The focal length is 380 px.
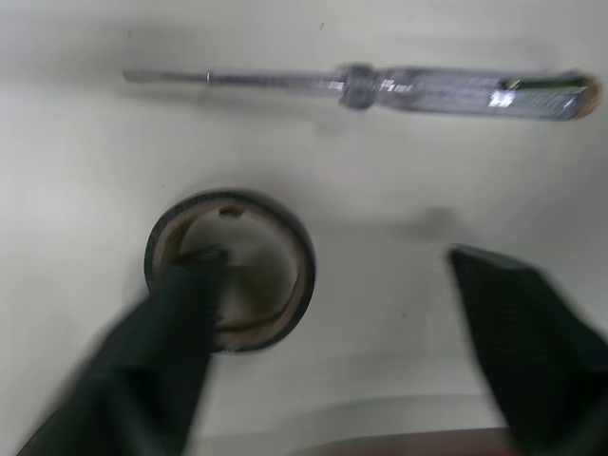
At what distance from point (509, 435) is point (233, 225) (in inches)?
3.01

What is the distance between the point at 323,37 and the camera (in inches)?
3.83

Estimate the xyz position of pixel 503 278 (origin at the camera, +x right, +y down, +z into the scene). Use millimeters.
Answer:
(41, 11, 77)

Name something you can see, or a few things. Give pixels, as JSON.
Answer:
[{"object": "black tape roll", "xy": [228, 270]}]

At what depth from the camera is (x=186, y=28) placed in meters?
0.096

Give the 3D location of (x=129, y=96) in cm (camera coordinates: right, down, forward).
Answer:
(-4.6, -3.5, 9.8)

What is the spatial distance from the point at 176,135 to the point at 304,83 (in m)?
0.036

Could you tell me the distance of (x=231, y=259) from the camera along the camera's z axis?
0.314ft

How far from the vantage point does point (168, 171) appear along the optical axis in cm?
9.9

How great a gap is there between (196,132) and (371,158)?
0.047 m

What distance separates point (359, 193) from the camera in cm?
10.2

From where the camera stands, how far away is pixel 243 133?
3.90 inches

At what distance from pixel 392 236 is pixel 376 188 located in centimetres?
1.4

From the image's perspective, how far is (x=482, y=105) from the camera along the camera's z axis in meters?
0.098

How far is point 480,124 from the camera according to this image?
102 mm
